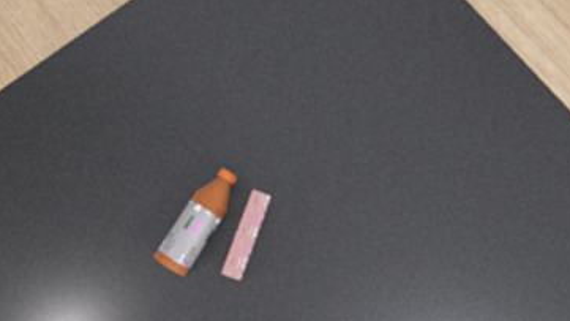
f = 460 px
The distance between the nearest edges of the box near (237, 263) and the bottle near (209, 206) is 3 centimeters.
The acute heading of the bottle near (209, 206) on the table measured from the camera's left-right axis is 58 degrees.
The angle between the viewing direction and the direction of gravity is 12 degrees.
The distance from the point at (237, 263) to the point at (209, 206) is 10 centimeters.
